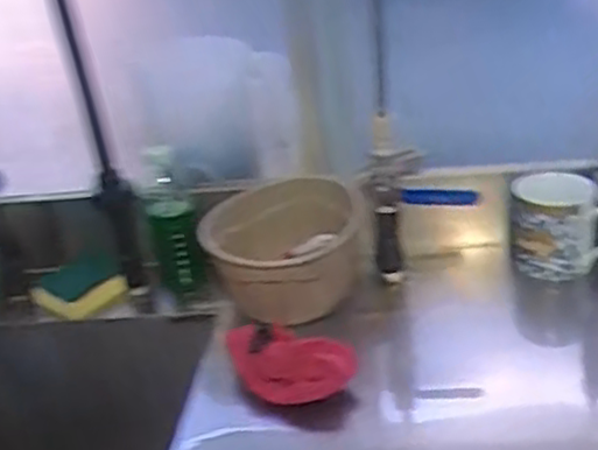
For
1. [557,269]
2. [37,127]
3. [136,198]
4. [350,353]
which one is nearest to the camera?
[350,353]

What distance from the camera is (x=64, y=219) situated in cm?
110.2

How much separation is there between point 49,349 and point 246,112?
0.415m

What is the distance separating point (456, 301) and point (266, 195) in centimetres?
27.7

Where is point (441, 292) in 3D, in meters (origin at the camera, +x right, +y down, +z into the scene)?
(0.181, 0.086, 1.048)

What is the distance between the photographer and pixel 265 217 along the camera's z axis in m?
1.030

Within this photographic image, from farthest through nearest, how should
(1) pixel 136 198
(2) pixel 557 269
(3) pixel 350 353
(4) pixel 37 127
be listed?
(4) pixel 37 127 → (1) pixel 136 198 → (2) pixel 557 269 → (3) pixel 350 353

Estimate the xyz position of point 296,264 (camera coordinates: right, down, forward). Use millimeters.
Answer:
(-2, 42, 895)

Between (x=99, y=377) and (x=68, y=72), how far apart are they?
1.280ft

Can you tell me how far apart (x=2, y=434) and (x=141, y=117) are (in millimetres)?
462

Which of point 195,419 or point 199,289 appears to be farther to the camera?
point 199,289

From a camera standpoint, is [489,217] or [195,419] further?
[489,217]

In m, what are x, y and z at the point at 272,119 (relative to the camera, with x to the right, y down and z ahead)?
(-0.038, -0.152, 1.192)

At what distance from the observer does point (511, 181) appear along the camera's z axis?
1.028 metres

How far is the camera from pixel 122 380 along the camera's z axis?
3.473 ft

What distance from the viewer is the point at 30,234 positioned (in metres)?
1.114

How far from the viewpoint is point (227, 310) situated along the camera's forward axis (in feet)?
3.303

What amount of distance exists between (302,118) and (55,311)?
429 millimetres

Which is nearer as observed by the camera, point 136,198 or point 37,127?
point 136,198

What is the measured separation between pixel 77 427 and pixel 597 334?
0.686m

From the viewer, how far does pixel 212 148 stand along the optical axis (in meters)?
1.224

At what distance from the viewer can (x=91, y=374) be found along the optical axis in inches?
41.90

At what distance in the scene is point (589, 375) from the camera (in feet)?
3.516
